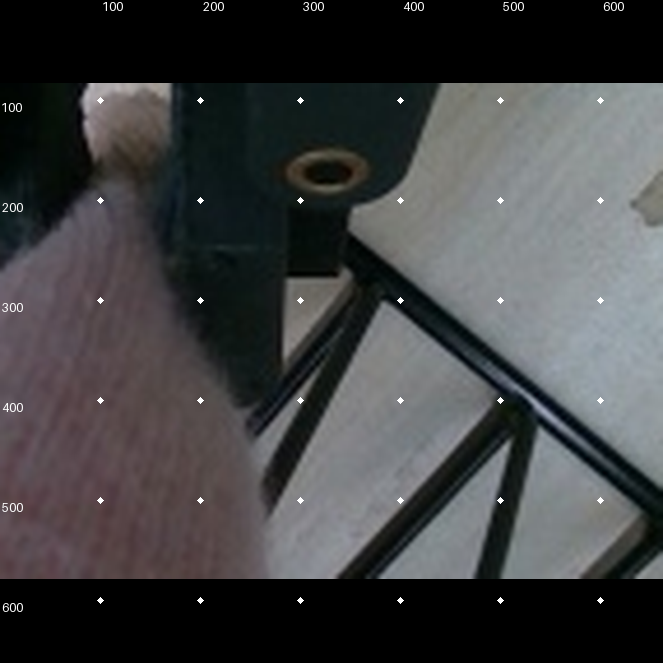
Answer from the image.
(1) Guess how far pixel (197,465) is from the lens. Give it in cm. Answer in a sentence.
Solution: The distance between the lens and pixel (197,465) is 7.5 cm.
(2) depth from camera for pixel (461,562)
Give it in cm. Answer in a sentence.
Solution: Measured from the camera, pixel (461,562) is 17.4 cm away.
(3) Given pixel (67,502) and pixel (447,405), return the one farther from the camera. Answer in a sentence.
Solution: Given pixel (67,502) and pixel (447,405), the farther one from the lens is pixel (447,405).
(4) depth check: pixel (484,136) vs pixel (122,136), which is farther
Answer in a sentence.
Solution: Looking at pixel (484,136) and pixel (122,136), the one further back is pixel (484,136).
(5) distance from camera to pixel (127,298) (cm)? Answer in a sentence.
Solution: Looking through the camera, pixel (127,298) is about 8.0 cm away.
